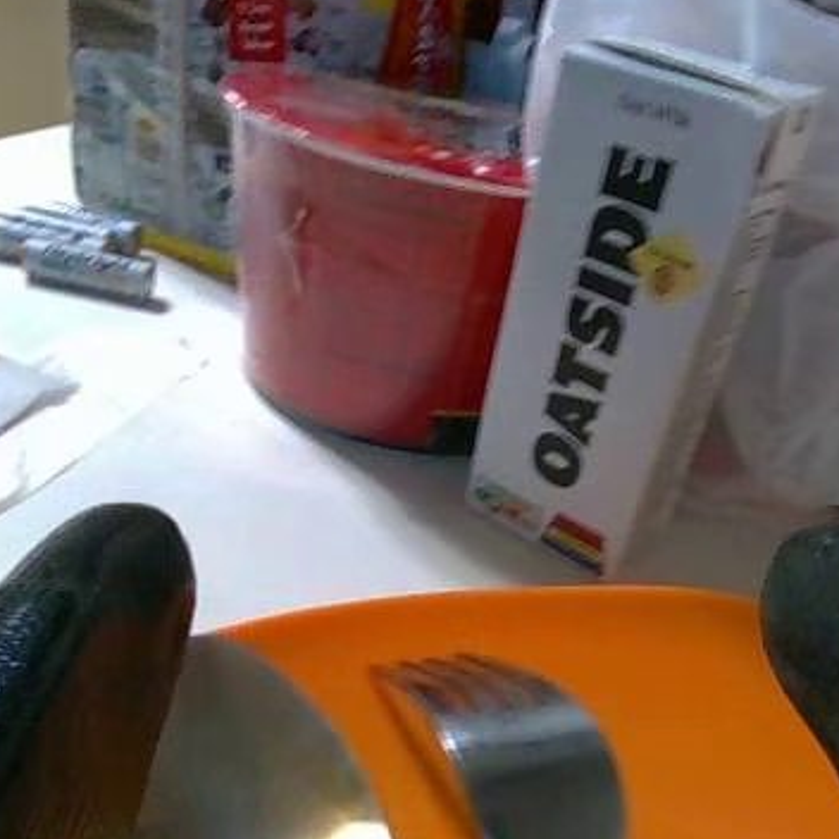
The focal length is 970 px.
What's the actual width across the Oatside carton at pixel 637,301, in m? 0.049 m
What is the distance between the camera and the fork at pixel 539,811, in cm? 14.3 cm
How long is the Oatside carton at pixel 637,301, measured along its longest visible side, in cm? 11.0 cm
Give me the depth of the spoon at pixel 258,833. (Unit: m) 0.140 m
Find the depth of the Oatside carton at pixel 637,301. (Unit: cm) 19.8 cm
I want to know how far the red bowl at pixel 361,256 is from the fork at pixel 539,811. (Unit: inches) 5.9 in
